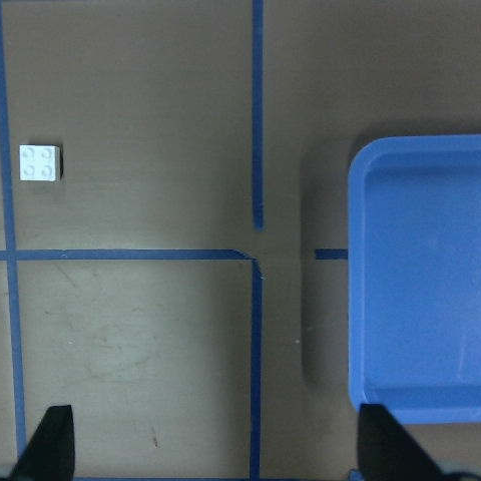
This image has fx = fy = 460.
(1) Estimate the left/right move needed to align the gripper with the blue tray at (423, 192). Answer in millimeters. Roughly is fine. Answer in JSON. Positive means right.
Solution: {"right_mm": 217}
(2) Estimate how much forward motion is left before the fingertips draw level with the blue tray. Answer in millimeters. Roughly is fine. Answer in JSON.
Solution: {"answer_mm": 298}
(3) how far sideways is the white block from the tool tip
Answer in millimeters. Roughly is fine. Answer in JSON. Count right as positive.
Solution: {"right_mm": -147}
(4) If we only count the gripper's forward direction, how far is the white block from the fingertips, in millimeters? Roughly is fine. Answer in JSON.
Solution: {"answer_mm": 286}
